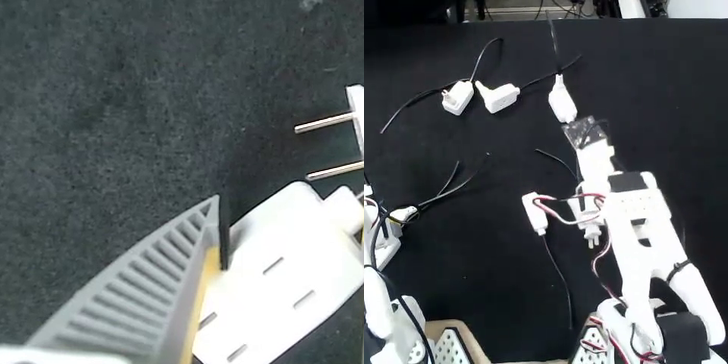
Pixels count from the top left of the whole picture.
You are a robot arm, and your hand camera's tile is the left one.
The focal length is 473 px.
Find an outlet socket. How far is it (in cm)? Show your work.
Pixel: (283, 284)
Edge pixels: (234, 224), (316, 327)
Size in pixels = √((316 - 234)² + (327 - 224)²) = 132 px
Physical size ≈ 3.3 cm
Distance from the camera = focal length × physical size / size in pixels = 473 × 3.3 / 132 = 11.8 cm
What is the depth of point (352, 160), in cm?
12.7
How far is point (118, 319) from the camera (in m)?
0.085
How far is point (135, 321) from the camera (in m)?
0.085
